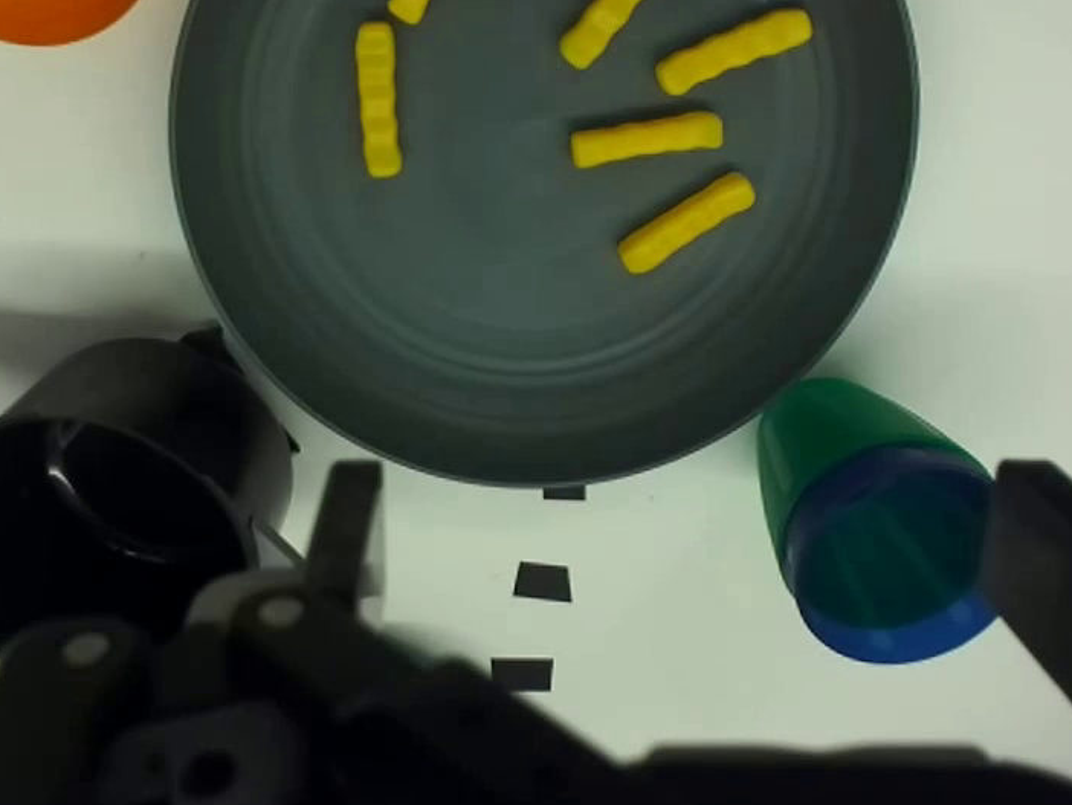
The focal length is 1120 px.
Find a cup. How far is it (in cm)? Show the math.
Location: (875, 598)
Opposite edges: (873, 393), (879, 662)
Size in pixels = √((879 - 873)² + (662 - 393)²) = 269 px
Physical size ≈ 9.5 cm
Distance = focal length × physical size / size in pixels = 1120 × 9.5 / 269 = 39.6 cm
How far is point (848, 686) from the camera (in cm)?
51.0
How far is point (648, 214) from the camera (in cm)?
41.4
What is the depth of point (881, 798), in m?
0.091
